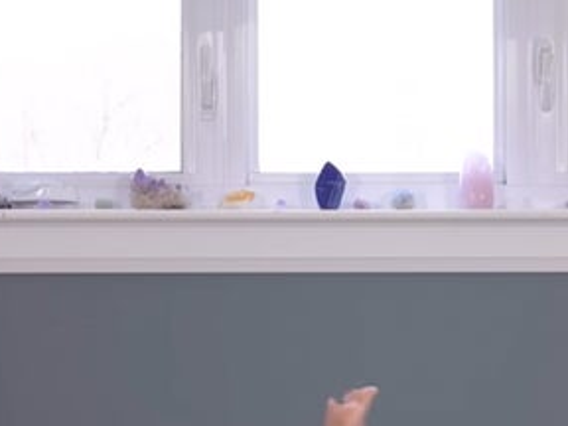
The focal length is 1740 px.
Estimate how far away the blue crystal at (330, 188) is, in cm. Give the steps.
Edges: (332, 162), (325, 210)
Real span ≈ 9.8 cm
Span in the image = √((332 - 325)² + (210 - 162)²) = 49 px
Depth = focal length · real span / span in the image = 1740 · 9.8 / 49 = 348.0 cm
